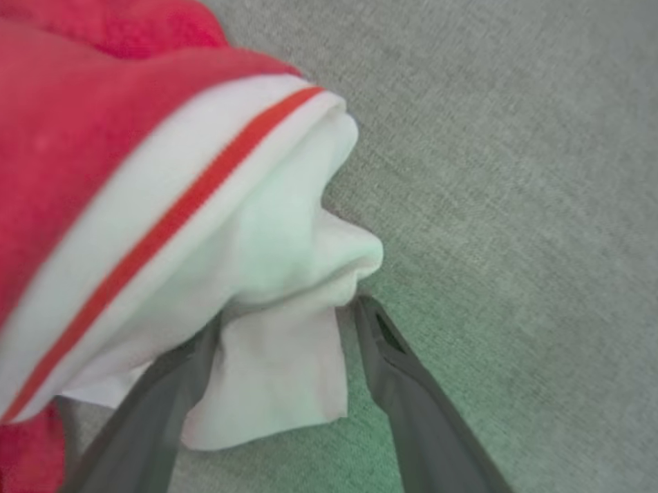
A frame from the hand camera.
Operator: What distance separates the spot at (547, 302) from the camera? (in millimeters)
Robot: 110 mm or so.
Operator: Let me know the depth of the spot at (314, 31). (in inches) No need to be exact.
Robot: The depth is 4 in.
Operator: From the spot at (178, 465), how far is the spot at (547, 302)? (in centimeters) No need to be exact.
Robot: roughly 11 cm
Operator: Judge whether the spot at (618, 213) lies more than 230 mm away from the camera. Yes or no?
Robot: no
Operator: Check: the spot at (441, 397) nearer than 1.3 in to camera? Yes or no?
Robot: no
